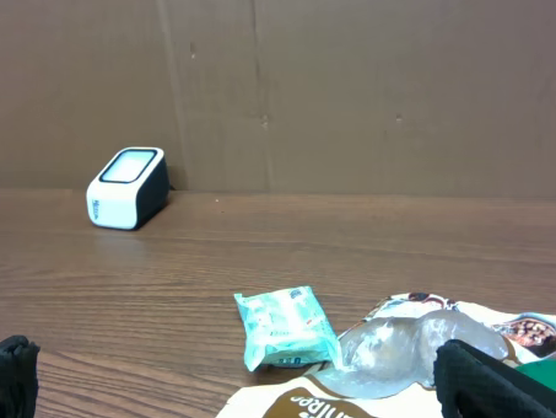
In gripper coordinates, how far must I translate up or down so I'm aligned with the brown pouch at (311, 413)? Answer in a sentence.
The TCP, moving up or down in the end effector's frame to center on the brown pouch at (311, 413), needs to go 13.3 centimeters down.
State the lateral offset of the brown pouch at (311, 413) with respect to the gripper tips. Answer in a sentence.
Seen from the wrist camera, the brown pouch at (311, 413) is offset from the fingertips by 3.8 centimeters to the right.
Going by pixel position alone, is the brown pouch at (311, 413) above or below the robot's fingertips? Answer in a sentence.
In the picture, the brown pouch at (311, 413) is below the robot's fingertips.
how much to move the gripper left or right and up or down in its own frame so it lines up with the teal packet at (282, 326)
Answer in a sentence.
In the tool frame, pointing the fingers straight at the teal packet at (282, 326) calls for a shift of 2.9 centimeters to the right and 14.6 centimeters down.
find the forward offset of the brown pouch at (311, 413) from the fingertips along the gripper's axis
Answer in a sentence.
Ignoring sideways offset, the brown pouch at (311, 413) is ahead of the fingertips along the approach axis by 9.2 centimeters.
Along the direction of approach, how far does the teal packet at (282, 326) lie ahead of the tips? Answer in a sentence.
Counting only the direction the gripper points, the teal packet at (282, 326) is ahead of the jaw tips by 18.3 centimeters.
